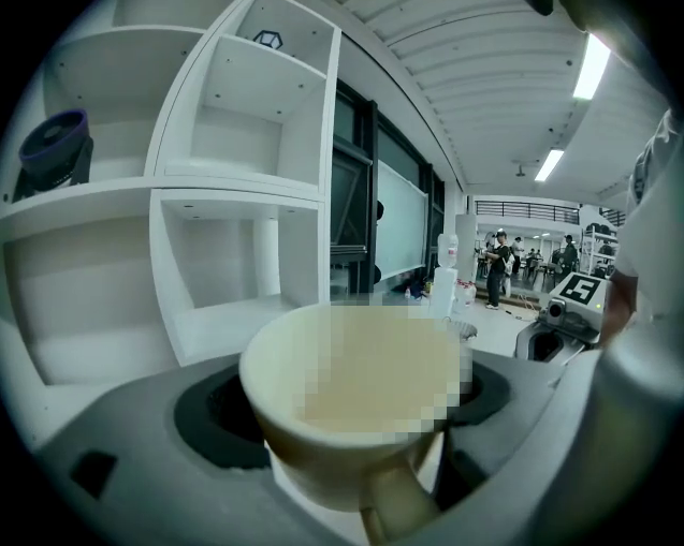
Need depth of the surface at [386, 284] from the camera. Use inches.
roughly 85.5 in

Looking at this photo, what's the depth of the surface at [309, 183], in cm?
roughly 28.4 cm

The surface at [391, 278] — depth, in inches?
roughly 88.5 in

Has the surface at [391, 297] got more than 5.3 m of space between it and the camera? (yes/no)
no

